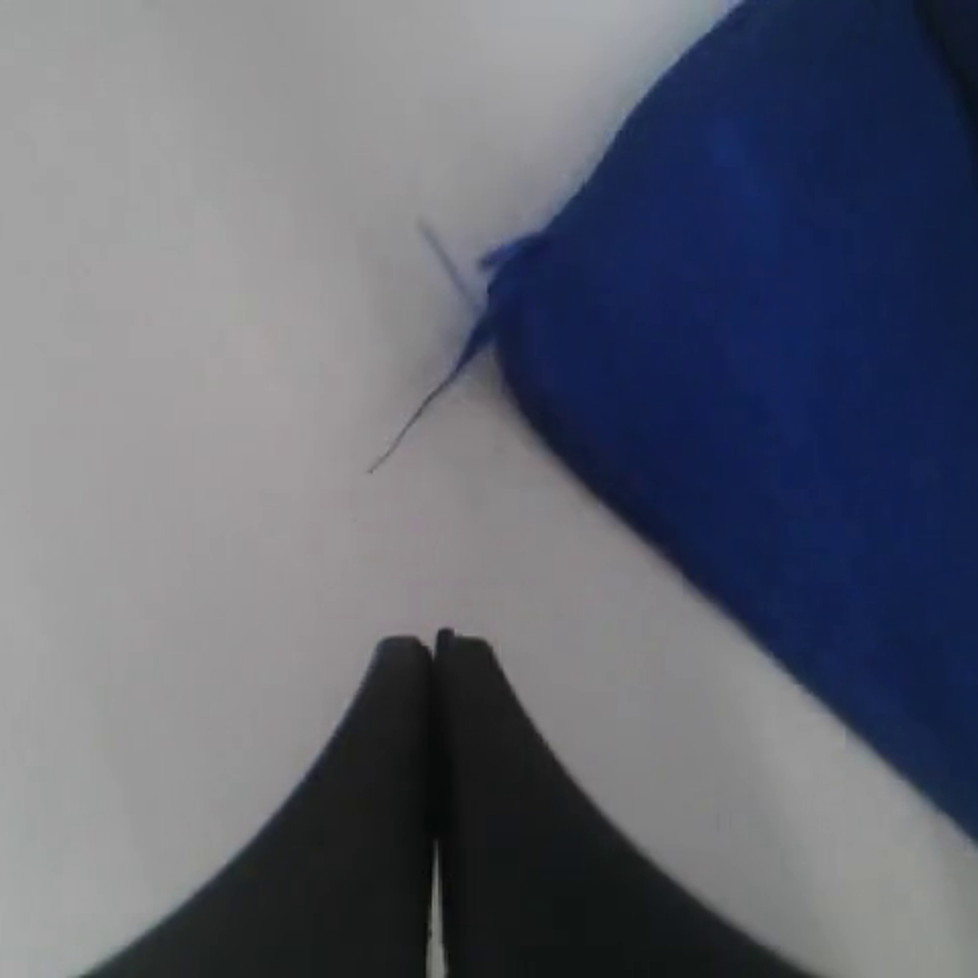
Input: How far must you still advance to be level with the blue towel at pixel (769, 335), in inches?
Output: about 4.6 inches
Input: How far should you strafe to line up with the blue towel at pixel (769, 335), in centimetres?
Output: right 7.6 centimetres
